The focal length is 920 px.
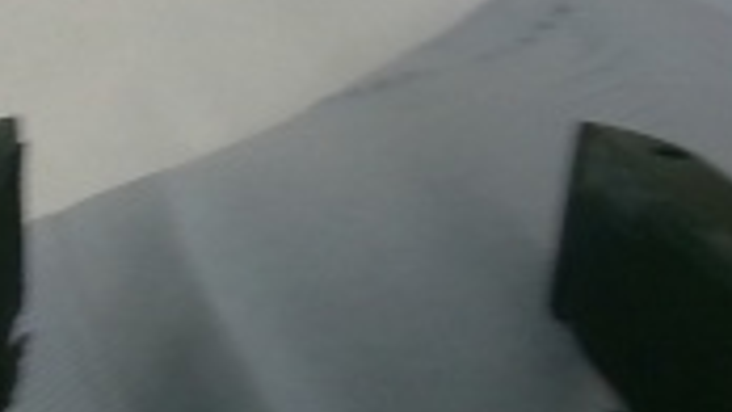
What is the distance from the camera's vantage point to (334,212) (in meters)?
0.167

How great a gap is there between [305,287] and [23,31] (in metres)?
0.100

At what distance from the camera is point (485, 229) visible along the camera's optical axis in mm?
166

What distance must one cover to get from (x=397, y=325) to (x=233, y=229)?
34mm

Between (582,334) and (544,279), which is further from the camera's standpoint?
(544,279)

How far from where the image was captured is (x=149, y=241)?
16.2cm

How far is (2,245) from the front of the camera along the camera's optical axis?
8.8 cm

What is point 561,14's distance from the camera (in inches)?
7.55

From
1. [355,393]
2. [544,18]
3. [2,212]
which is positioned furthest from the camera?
[544,18]

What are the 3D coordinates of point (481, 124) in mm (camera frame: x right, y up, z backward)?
(21, 16, -177)

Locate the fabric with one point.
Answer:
[485, 330]

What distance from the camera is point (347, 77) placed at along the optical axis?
0.202m

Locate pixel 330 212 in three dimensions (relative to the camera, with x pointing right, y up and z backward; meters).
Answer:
(-0.007, -0.001, -0.167)

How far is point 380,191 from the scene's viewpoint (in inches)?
6.69

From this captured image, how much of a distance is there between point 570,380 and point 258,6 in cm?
11.1

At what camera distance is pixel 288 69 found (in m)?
0.203

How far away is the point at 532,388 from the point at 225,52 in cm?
10.1

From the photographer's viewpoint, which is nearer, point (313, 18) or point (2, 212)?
point (2, 212)
